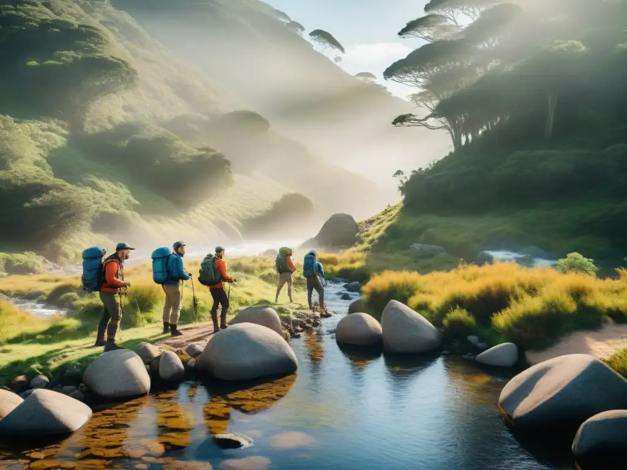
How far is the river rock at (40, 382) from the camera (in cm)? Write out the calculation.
Endpoints: (30, 382), (49, 382)
Physical span ≈ 38.9 cm
Span in the image = 49 - 30 = 19 px
Focal length ≈ 470 px
Depth = focal length × physical span / span in the image = 470 × 38.9 / 19 = 962.3 cm
